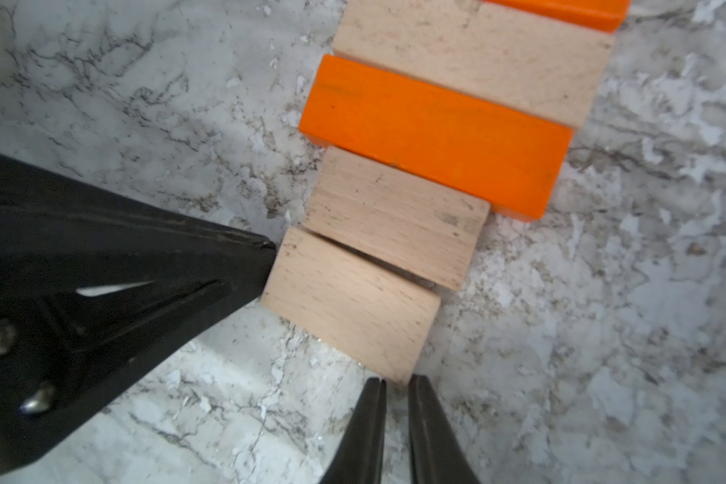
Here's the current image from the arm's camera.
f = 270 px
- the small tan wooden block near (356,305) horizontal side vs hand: left
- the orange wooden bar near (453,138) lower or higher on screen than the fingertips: higher
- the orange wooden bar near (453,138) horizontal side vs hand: right
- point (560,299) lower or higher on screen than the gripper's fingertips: higher
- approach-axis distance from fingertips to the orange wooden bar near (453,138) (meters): 0.031
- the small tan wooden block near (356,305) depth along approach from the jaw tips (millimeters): 10
